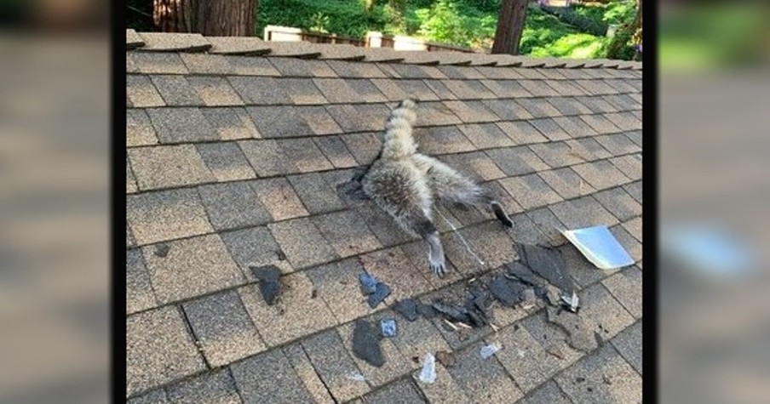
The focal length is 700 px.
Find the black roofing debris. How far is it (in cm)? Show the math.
Position in the image: (367, 344)
Endpoints: (358, 320), (376, 367)
Apparent span = √((376 - 358)² + (367 - 320)²) = 50 px
True span ≈ 11.0 cm
Depth = focal length · true span / apparent span = 700 · 11.0 / 50 = 154.0 cm
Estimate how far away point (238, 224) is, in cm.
169.6
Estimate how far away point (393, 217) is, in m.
1.93
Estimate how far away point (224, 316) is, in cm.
148.4
